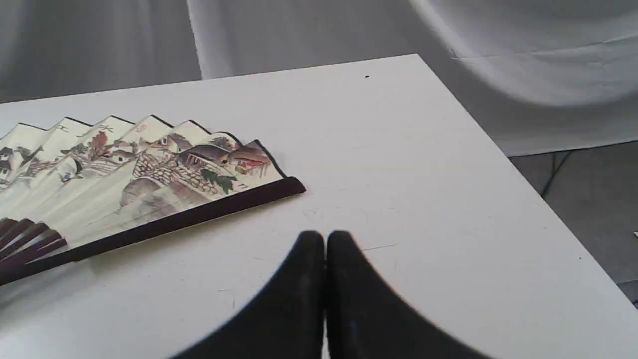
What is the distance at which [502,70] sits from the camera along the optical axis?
1.44m

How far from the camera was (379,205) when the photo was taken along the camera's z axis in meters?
0.41

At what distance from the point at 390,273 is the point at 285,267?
0.27 m

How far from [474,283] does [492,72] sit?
123.2 centimetres

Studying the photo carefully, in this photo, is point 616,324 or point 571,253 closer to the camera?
point 616,324

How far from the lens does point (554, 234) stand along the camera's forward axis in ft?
1.21

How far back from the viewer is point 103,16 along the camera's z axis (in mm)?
1269

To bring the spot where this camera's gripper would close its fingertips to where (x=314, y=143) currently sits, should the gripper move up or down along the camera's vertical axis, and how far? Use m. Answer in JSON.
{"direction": "up", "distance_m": 0.042}

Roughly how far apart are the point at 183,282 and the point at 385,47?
1149mm

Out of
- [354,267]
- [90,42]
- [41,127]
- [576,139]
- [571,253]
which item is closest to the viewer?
[354,267]

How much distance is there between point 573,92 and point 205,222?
1459mm

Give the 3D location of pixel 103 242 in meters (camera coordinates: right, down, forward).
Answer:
(-0.179, 0.071, 0.372)

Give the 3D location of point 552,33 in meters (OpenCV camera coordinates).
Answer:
(0.694, -0.369, 1.390)

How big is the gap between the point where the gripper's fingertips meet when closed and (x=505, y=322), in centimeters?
23.8

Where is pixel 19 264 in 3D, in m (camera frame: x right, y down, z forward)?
(-0.237, 0.085, 0.356)

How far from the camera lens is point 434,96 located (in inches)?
22.93

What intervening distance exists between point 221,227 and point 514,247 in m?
0.25

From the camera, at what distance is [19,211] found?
16.83 inches

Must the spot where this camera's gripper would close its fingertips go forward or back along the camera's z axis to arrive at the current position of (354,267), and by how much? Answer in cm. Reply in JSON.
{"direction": "back", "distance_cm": 2.7}

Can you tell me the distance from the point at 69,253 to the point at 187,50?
105.1cm

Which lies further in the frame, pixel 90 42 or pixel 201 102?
pixel 90 42

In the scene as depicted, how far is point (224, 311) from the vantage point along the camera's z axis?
0.33m

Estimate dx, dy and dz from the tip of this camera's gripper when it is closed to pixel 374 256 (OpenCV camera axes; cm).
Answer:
(4.0, 5.1, 24.4)

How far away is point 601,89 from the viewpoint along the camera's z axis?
1507 mm

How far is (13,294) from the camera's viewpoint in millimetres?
357

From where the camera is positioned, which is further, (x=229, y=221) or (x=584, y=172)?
(x=584, y=172)

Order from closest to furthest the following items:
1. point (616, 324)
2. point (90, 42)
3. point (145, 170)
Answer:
1. point (616, 324)
2. point (145, 170)
3. point (90, 42)
